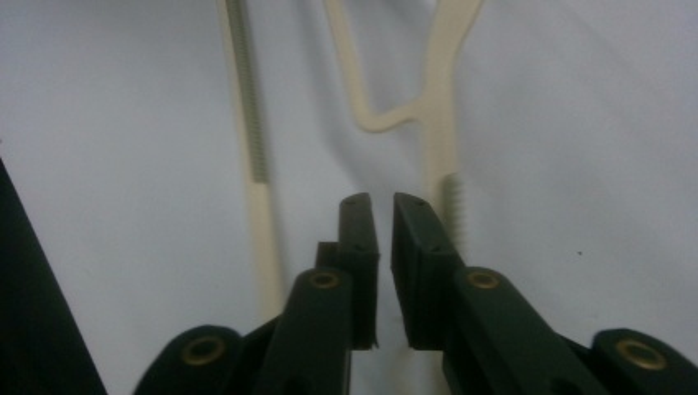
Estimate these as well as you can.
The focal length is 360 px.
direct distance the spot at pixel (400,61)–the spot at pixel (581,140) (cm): 8.9
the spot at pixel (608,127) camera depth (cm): 15.9
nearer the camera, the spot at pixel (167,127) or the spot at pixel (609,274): spot at pixel (609,274)
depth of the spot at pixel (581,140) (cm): 15.8
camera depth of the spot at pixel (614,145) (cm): 15.7
